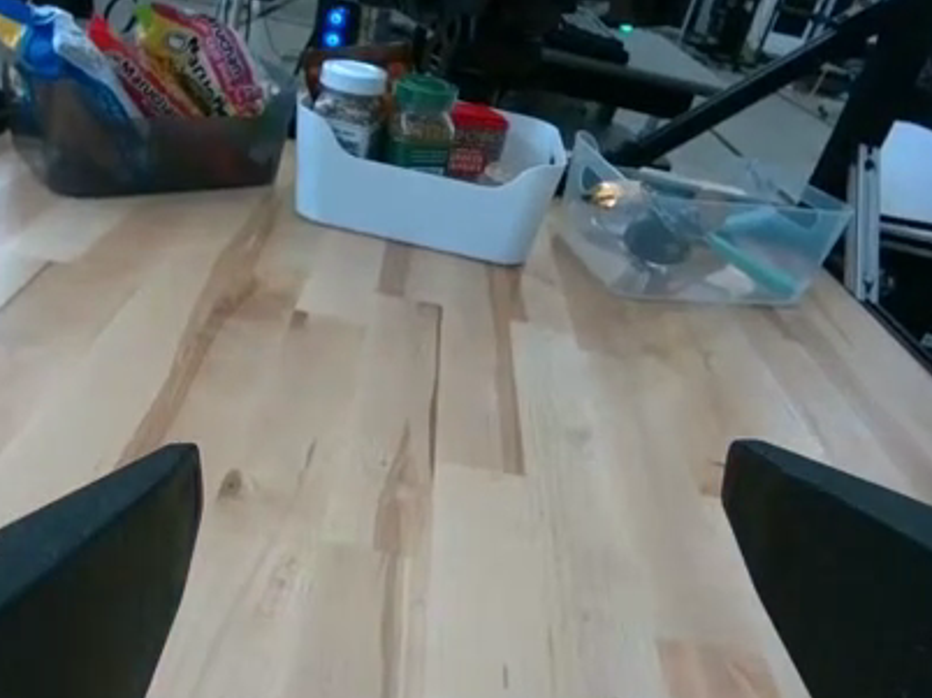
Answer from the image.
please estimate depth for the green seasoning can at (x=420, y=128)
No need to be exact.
52 centimetres
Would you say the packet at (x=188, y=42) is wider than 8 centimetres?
nope
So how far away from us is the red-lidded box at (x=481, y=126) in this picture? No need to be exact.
58 centimetres
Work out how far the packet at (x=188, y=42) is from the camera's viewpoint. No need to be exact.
53 centimetres
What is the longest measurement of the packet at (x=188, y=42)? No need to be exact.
11 centimetres
